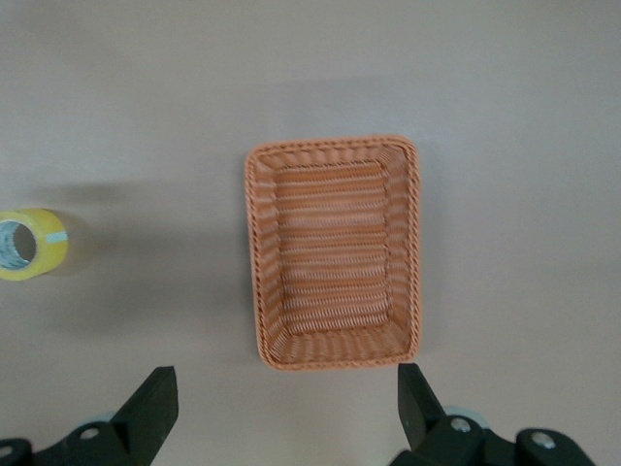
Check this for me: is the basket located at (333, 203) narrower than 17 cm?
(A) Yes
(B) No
B

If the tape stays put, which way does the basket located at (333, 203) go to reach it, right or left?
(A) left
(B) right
A

